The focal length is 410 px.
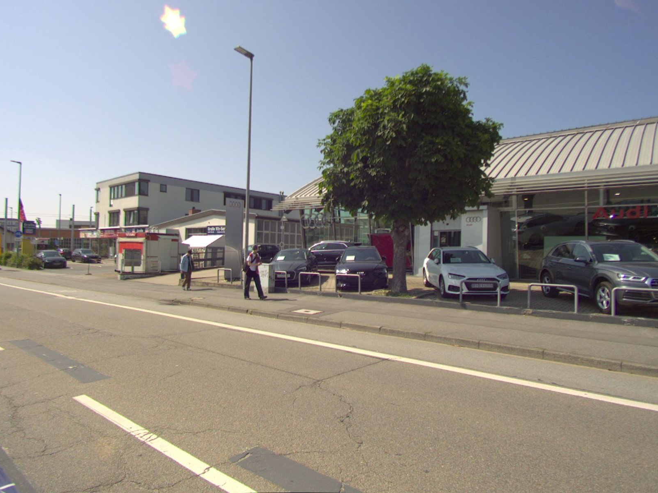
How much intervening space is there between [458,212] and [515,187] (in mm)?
4491

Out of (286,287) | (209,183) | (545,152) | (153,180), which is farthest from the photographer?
(209,183)

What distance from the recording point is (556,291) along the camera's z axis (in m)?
12.4

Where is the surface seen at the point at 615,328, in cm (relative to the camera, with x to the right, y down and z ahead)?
(543, 152, 824)

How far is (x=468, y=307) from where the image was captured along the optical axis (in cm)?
1079

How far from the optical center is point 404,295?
12312 millimetres

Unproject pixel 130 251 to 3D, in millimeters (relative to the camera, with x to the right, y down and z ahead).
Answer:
(-11827, 280, 23696)

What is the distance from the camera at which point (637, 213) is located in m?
14.7

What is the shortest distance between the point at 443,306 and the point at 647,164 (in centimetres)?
1007

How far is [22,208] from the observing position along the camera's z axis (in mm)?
48757

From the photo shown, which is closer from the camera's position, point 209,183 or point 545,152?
point 545,152

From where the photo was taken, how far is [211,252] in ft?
91.3

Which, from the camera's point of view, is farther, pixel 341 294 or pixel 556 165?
pixel 556 165

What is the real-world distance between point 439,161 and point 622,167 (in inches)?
358

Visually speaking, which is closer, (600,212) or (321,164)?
(321,164)

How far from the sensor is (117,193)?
173 feet

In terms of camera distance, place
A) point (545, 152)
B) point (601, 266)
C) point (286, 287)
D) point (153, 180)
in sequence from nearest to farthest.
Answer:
1. point (601, 266)
2. point (286, 287)
3. point (545, 152)
4. point (153, 180)

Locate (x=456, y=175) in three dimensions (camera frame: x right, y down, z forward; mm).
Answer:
(3598, -1967, 11917)

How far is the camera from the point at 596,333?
787 cm

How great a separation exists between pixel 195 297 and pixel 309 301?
445 cm

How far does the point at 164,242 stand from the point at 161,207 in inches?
1077

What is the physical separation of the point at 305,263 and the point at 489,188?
724 cm

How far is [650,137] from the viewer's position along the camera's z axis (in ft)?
57.2
